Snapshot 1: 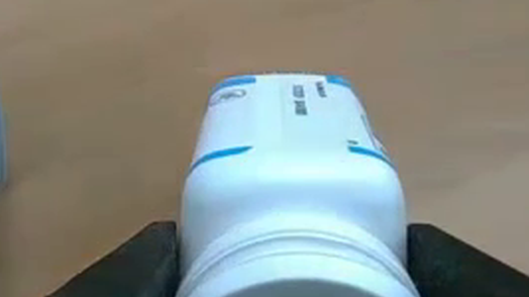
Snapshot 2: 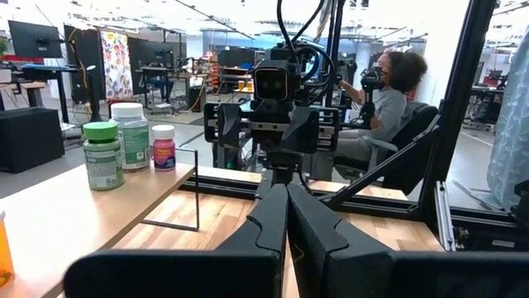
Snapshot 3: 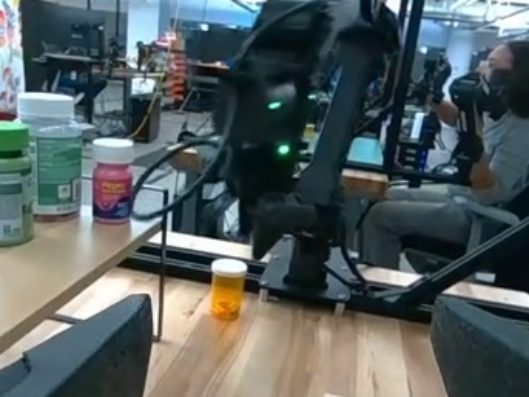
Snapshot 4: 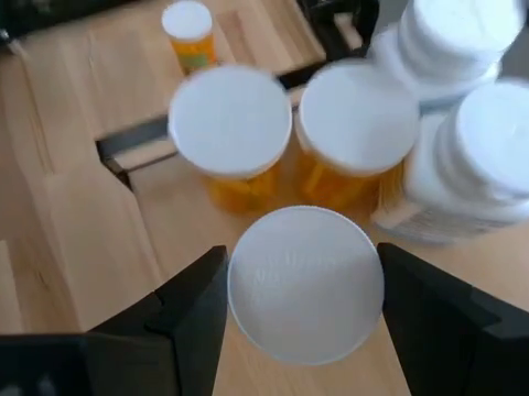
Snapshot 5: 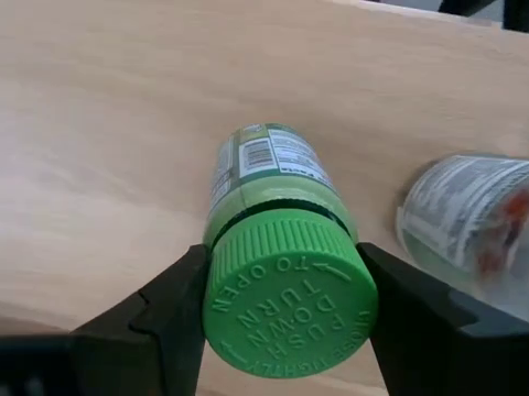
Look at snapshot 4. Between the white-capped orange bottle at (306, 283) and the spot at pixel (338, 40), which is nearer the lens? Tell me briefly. It looks like the white-capped orange bottle at (306, 283) is nearer.
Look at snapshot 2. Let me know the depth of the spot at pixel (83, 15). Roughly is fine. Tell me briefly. Estimated at 178 inches.
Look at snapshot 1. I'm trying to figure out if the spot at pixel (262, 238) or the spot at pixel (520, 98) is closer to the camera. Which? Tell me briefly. The spot at pixel (262, 238), by the look of it.
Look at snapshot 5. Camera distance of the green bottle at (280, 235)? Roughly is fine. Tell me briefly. It's roughly 3 inches from the lens.
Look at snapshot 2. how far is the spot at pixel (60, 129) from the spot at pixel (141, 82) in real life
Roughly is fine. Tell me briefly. I get 95 inches.
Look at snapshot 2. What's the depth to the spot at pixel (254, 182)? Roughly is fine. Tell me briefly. Approximately 30 inches.
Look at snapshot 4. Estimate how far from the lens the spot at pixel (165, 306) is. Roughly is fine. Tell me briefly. That's 3 inches.
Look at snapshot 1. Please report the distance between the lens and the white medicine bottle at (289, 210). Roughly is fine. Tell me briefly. Somewhere near 4 inches.
